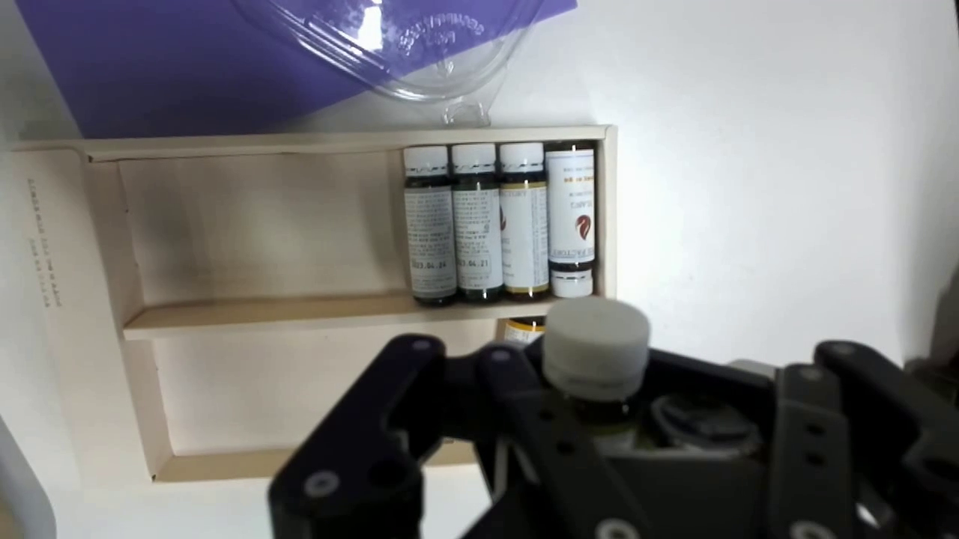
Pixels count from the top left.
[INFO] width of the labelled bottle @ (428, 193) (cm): 2.3
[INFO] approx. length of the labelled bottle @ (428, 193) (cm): 8.0
